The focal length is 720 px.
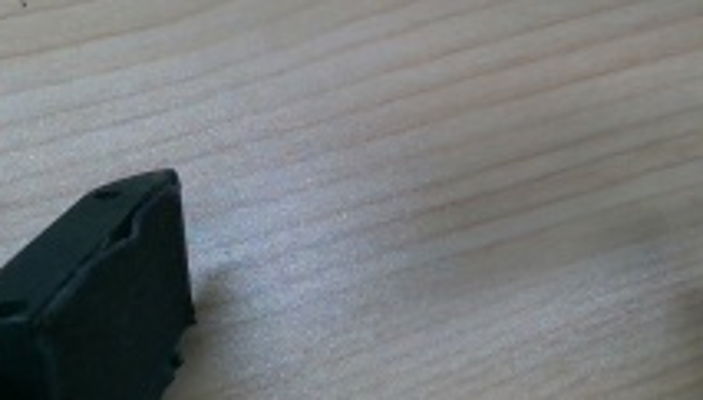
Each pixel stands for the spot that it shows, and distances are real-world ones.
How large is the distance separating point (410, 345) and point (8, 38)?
0.089 meters

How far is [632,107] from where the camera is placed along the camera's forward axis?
0.386 feet

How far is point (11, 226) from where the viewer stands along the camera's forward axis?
113mm

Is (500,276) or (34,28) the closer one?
(500,276)

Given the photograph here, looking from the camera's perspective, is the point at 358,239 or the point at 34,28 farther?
the point at 34,28

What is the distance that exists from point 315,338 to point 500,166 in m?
0.040

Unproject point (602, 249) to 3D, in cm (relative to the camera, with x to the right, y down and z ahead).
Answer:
(3.8, 0.7, 10.7)

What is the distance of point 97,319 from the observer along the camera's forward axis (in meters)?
0.070

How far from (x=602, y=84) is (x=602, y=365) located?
0.048 m

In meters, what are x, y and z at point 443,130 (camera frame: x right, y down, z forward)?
(0.015, -0.011, 0.117)

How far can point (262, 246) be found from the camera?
0.360 feet

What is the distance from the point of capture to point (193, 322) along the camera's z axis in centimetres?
10.2

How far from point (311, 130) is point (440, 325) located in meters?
0.038

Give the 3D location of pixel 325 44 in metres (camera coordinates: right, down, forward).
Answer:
(-0.004, -0.027, 0.126)

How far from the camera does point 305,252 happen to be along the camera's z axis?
4.29 inches

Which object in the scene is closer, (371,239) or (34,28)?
(371,239)

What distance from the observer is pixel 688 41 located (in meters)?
0.124

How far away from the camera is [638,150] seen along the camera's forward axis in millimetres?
114

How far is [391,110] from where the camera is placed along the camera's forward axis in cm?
11.9

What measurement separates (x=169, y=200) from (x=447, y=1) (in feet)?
0.225

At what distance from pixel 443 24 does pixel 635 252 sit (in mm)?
52
